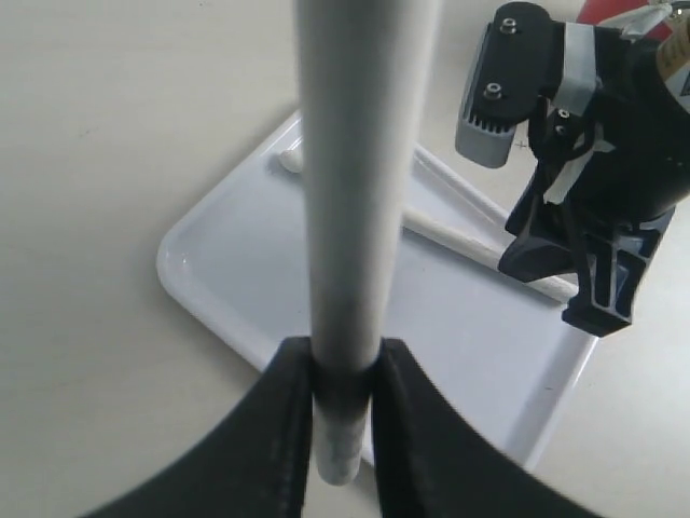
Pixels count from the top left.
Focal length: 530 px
- If you measured from the camera, would point (100, 454) or point (625, 256) be closer?
- point (625, 256)
- Which one is deeper in the image, point (495, 159) or point (187, 278)?
- point (187, 278)
- Depth to point (228, 111), please. [millimetres] A rough figure will do.
- around 377 mm
- how far away is point (632, 433) from point (625, 256)
[millimetres] A rough figure will do.
- around 182 mm
- What distance separates point (566, 493) from the camera? [millimetres] A rough figure will do.
- around 328 mm
